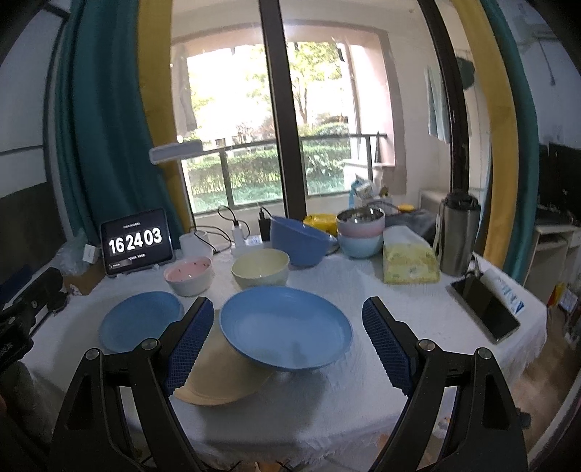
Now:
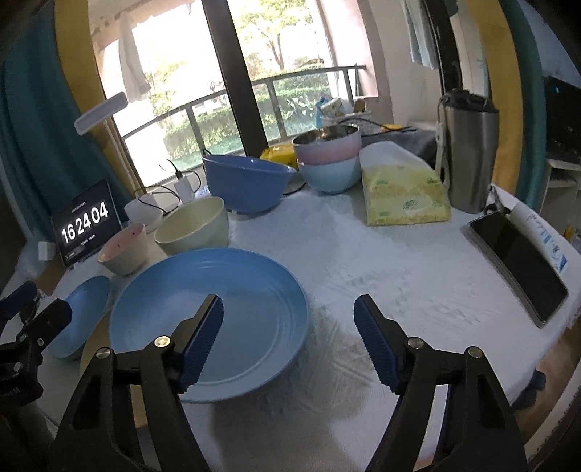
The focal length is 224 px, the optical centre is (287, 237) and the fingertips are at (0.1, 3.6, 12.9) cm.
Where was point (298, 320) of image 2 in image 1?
[345, 338]
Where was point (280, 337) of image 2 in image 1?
[334, 347]
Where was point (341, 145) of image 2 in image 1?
[372, 226]
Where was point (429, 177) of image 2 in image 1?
[427, 252]
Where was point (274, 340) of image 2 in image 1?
[331, 347]
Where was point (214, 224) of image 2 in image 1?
[284, 271]
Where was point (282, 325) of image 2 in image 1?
[336, 341]
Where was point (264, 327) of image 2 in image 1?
[325, 340]
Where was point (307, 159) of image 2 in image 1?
[346, 233]
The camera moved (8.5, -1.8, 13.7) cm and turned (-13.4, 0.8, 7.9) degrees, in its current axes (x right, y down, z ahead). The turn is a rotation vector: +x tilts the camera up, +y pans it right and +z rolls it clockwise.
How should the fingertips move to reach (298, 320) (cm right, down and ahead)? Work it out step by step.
Match in image 1: (345, 338)
Lens distortion: too large to triangulate
Estimated depth ~ 18.3 cm
Right of the camera ~ 0.9 cm
Down from the camera ~ 7.1 cm
Offset = (right, down, depth) - fingertips = (0.9, 7.1, 18.3) - (0.1, 3.6, 12.9) = (0.8, 3.5, 5.4) cm
If I closed now, would that point be between the fingertips? no
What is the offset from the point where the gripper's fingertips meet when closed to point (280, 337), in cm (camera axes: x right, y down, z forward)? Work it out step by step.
Match in image 1: (334, 347)
Lens distortion: too large to triangulate
Estimated depth ~ 17.8 cm
Right of the camera ~ -0.6 cm
Down from the camera ~ 8.6 cm
Offset = (right, down, depth) - fingertips = (-0.6, 8.6, 17.8) - (0.1, 3.6, 12.9) = (-0.7, 5.0, 4.9) cm
If I closed now, would that point be between the fingertips? no
